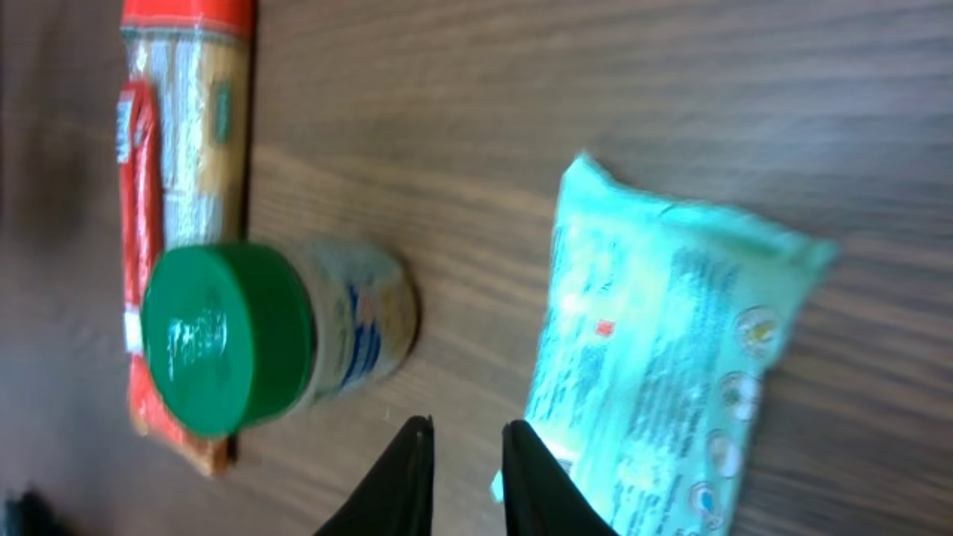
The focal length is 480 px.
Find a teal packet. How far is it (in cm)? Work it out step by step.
Pixel: (682, 282)
Edge pixels: (545, 324), (758, 399)
Apparent size = √((758 - 545)² + (399 - 324)²) = 226 px
True size ≈ 6.4 cm
Distance = focal length × true size / apparent size = 480 × 6.4 / 226 = 13.6 cm
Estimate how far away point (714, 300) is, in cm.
13.1
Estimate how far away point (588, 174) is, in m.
0.167
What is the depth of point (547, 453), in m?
0.076
